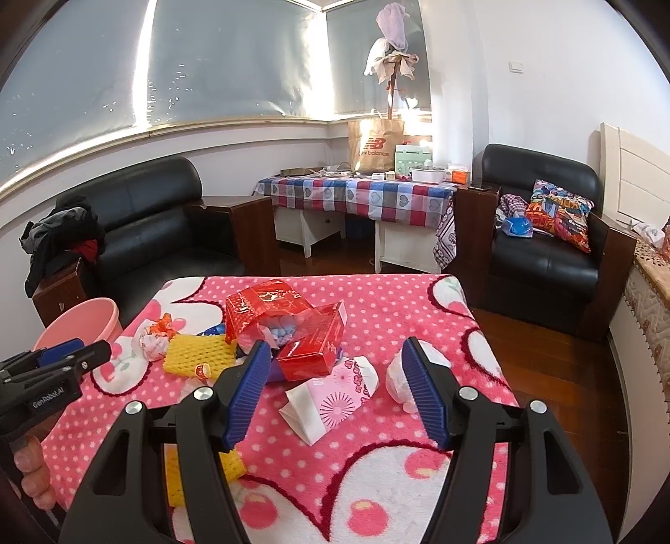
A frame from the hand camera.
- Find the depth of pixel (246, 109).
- 54.7 in.
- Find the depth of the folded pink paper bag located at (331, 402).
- 7.8 in.
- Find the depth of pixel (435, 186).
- 43.8 in.
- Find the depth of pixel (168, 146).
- 41.8 in.
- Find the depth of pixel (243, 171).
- 62.0 in.
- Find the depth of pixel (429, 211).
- 43.4 in.
